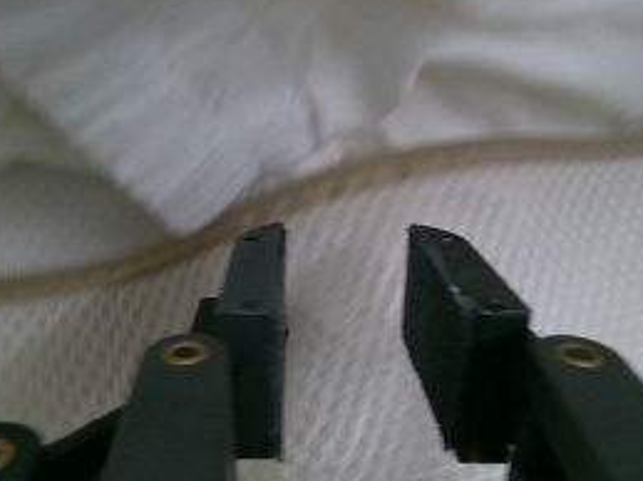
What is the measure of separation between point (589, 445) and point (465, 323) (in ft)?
0.078

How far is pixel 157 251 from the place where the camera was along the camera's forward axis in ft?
0.489

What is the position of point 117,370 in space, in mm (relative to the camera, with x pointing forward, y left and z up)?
(136, 53, -34)

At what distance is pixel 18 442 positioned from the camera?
0.057 metres

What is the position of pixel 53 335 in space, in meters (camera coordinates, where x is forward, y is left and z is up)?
(0.137, 0.071, -0.025)

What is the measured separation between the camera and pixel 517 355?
0.249 ft

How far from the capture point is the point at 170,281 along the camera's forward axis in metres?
0.147

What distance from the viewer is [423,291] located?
3.77 inches

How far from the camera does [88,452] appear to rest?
6.3cm

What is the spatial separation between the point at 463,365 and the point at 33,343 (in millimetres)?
112

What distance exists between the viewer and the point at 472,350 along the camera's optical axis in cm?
7.6

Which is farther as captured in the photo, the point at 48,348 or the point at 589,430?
the point at 48,348

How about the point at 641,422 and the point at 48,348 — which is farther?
the point at 48,348

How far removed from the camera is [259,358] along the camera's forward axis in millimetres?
76

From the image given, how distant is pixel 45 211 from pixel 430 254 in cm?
11.1

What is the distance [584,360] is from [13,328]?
0.432 ft

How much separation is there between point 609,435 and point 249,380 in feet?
0.146

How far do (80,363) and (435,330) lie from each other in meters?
0.096

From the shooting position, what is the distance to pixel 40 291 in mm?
141

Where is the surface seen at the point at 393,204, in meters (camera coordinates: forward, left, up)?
(0.160, -0.021, 0.010)
